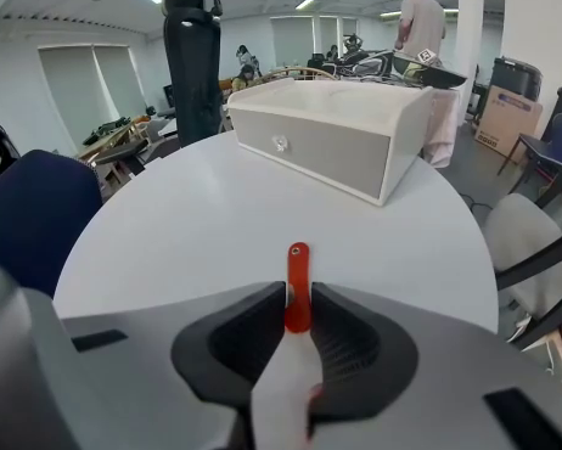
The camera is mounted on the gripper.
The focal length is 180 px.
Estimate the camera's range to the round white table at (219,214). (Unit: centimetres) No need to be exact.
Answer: approximately 18 centimetres
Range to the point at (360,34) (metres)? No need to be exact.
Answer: approximately 3.01 metres
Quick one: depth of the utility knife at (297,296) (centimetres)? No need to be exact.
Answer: approximately 12 centimetres
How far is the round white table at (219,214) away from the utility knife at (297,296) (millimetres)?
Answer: approximately 112 millimetres
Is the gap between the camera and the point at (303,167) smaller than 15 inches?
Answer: yes
